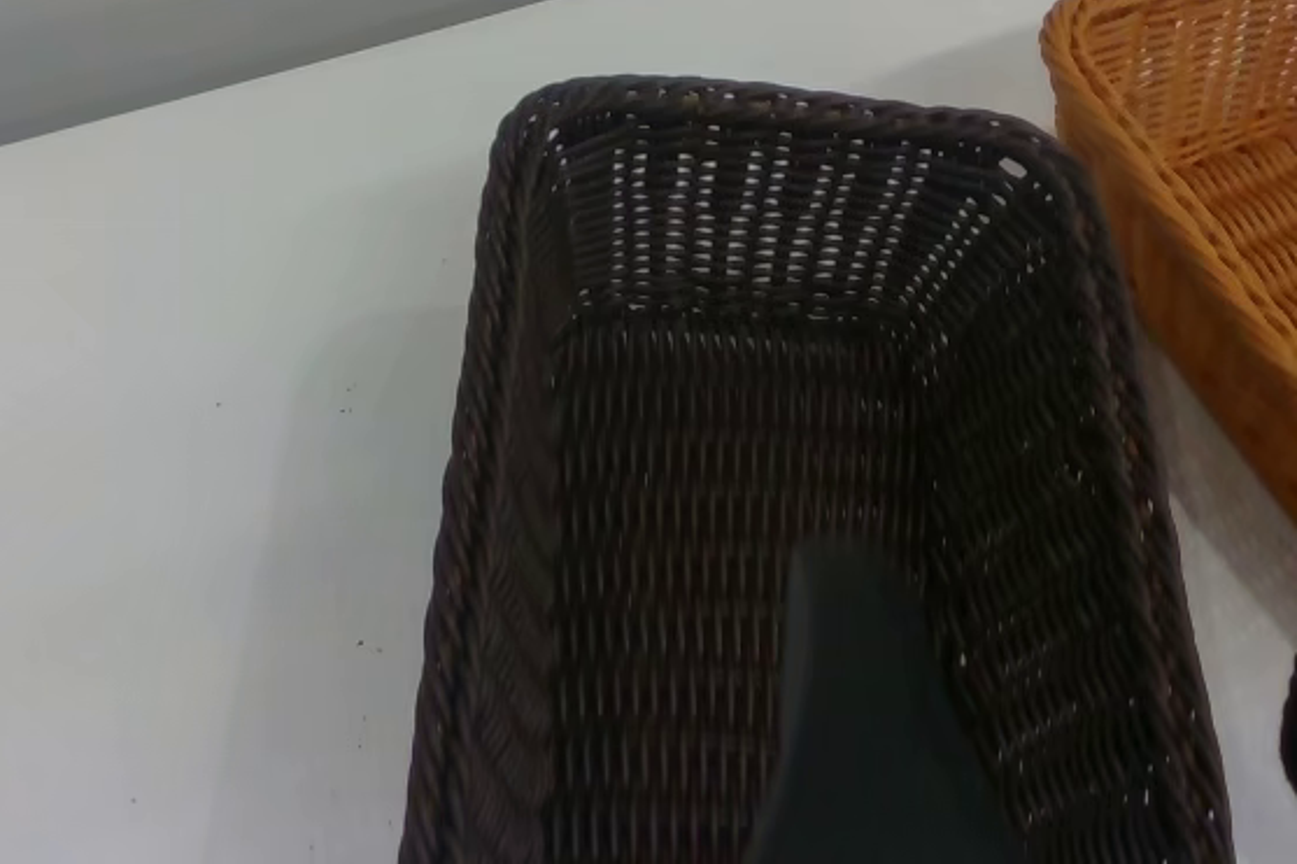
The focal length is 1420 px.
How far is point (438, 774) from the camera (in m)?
0.351
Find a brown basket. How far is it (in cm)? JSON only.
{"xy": [776, 315], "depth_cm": 54.6}
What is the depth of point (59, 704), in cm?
45.1
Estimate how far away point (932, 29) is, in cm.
65.4
